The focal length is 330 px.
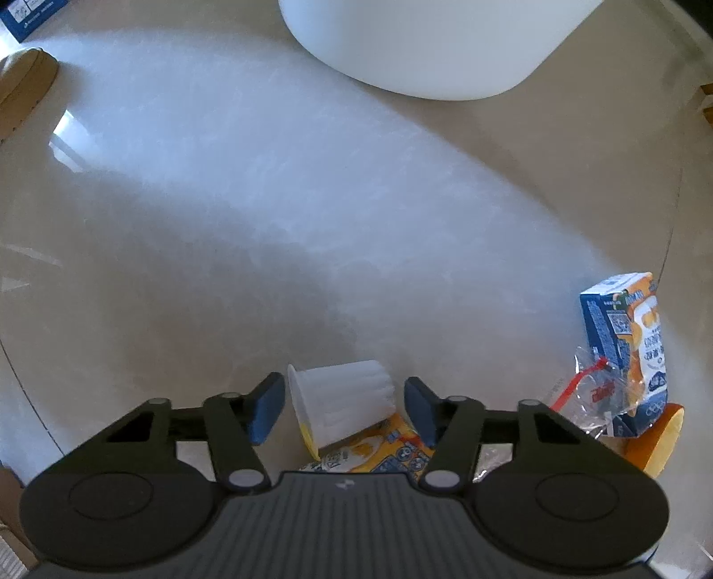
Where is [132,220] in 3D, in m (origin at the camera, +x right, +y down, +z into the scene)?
(-0.135, -0.056, 0.170)

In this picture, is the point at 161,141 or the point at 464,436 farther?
the point at 161,141

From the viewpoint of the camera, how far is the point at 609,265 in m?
0.186

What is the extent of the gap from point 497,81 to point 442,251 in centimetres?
12.4

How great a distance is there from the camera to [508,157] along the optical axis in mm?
189

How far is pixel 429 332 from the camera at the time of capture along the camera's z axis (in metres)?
0.175

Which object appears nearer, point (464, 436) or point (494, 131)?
point (464, 436)

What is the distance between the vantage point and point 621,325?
150 mm

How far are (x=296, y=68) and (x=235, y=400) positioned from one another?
0.222 m

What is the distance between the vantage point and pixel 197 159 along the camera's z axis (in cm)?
17.7

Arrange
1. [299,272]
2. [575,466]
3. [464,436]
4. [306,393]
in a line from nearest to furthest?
[575,466] → [464,436] → [306,393] → [299,272]

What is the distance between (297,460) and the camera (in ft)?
0.539

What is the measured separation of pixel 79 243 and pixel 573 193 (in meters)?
0.351

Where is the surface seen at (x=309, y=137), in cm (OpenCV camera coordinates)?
(-2.3, -10.6, 18.2)

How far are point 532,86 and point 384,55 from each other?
15.1cm

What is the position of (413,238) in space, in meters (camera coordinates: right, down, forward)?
(0.037, -0.040, 0.179)

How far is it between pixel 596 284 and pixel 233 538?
247 mm

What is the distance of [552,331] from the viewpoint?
0.590ft

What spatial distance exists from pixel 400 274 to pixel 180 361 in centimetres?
13.0

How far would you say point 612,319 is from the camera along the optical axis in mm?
157

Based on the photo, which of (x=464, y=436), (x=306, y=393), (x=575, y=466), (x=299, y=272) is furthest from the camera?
(x=299, y=272)

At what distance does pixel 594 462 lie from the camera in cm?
5.2

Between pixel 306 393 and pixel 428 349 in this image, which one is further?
pixel 428 349
